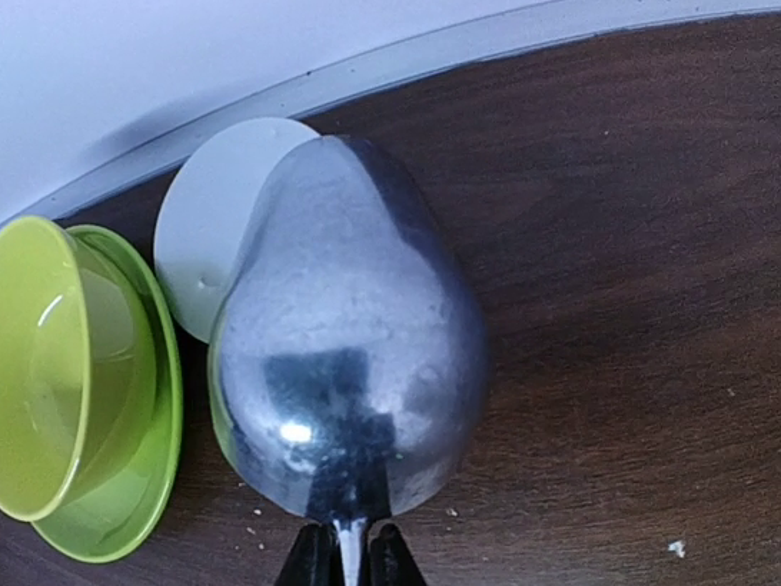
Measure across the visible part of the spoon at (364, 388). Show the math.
Physical size ≈ 4.9 cm
Endpoints: (212, 337), (473, 426)
Apparent size = sqrt((473 - 212)^2 + (426 - 337)^2) = 276 px
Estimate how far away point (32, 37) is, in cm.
14.2
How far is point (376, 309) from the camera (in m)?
0.074
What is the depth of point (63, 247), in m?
0.138
